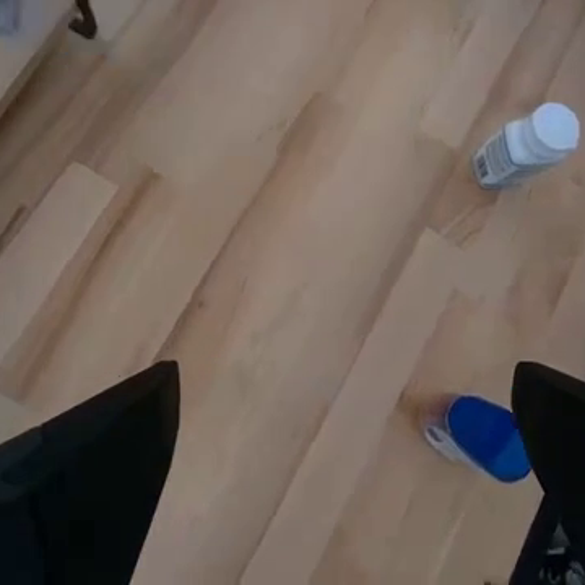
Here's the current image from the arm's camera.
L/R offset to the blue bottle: right 11cm
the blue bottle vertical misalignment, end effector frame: down 15cm
